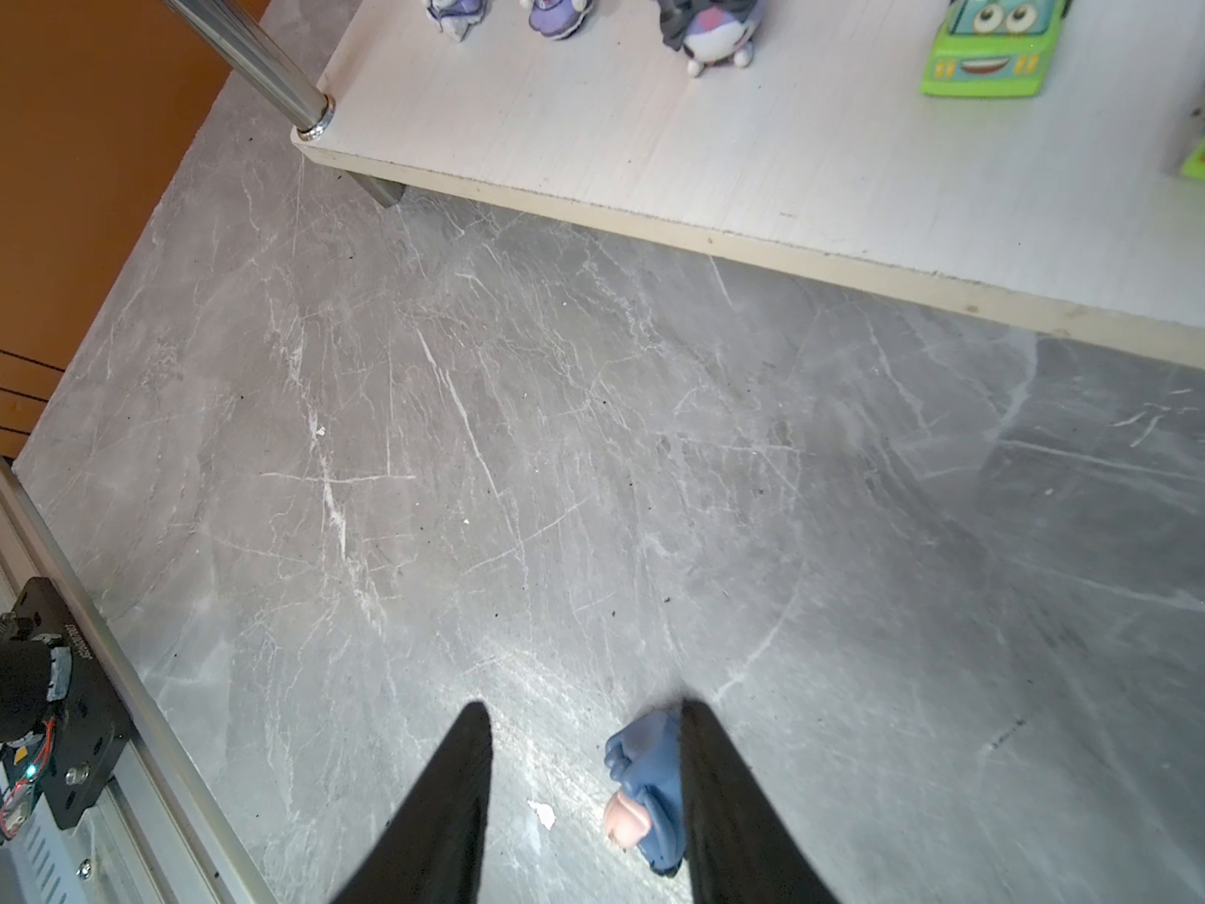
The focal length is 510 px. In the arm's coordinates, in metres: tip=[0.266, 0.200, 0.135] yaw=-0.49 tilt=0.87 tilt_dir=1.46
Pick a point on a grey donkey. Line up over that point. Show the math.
Grey donkey: at (640, 770)
Spot straight below the gripper: (712, 677)
Error right in the picture ≈ -0.022 m
Error up in the picture ≈ -0.027 m
Picture right, in the arm's axes = (cos(yaw), sin(yaw)) = (cos(-0.49), sin(-0.49)) = (0.882, -0.471)
Picture up, in the arm's axes = (-sin(yaw), cos(yaw)) = (0.471, 0.882)
Move = error right · picture right + error up · picture up = -0.022 · (0.882, -0.471) + (-0.027) · (0.471, 0.882) = (-0.032, -0.013) m
Goal = tip + move = (0.266, 0.200) + (-0.032, -0.013) = (0.234, 0.187) m
Length of the move = √((-0.032)² + (-0.013)²) = 0.035 m
Lined up already (within 0.02 m)? 0.035 ≥ 0.02, so no
